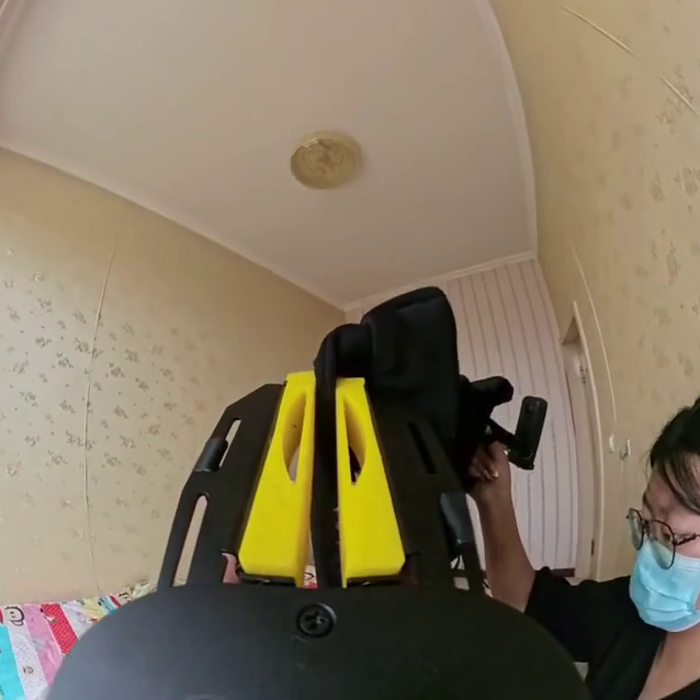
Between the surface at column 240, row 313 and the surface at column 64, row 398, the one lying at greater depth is the surface at column 240, row 313.
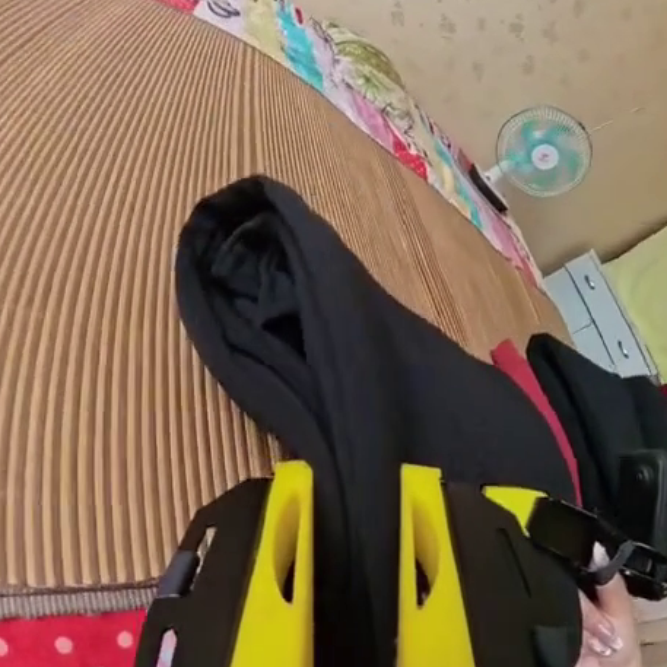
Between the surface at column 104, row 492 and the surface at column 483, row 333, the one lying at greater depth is the surface at column 483, row 333.
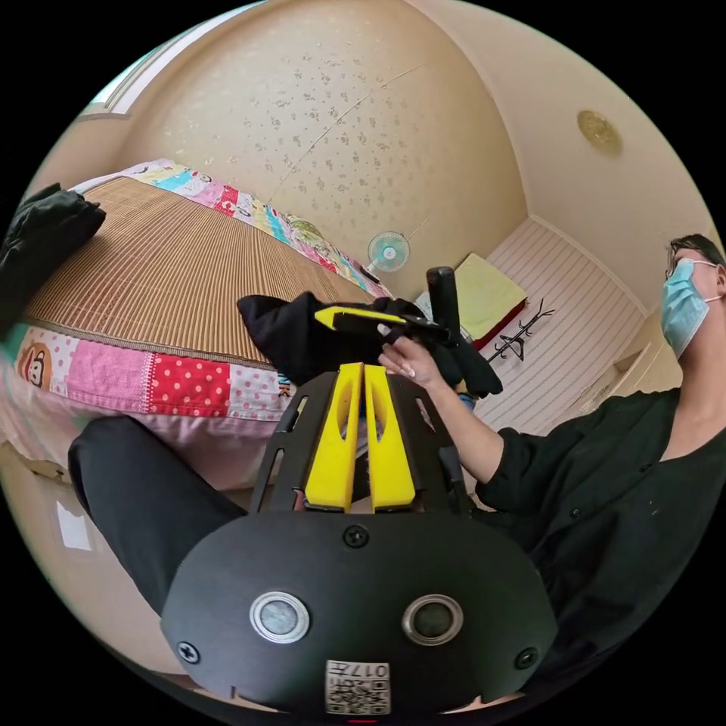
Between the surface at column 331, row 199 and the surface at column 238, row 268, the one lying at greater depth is the surface at column 331, row 199.
